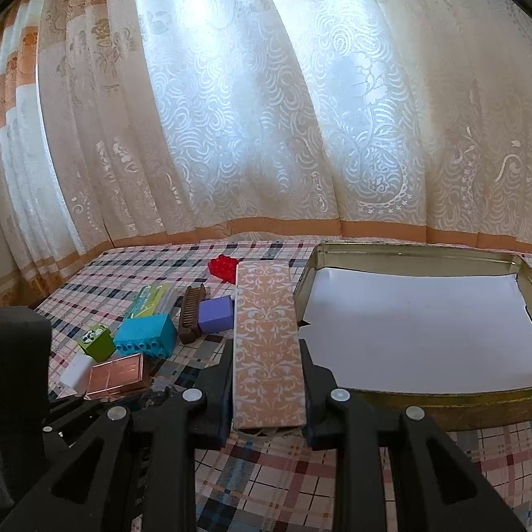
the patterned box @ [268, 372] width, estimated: 2.4cm
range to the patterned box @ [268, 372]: 8.6cm
